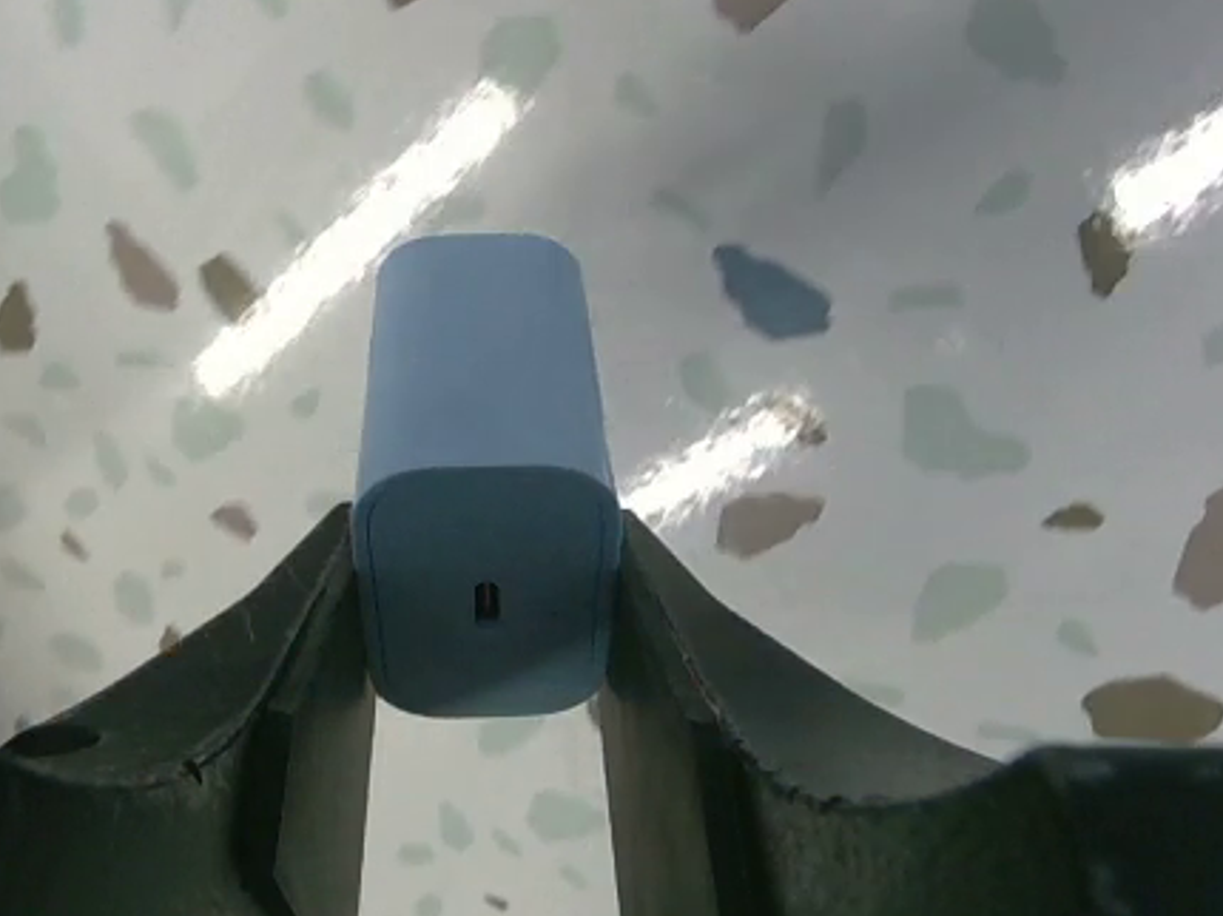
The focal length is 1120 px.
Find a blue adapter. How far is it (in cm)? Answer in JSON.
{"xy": [487, 519], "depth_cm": 11.3}
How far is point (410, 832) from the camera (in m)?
0.276
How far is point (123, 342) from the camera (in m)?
0.238
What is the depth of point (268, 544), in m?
0.249
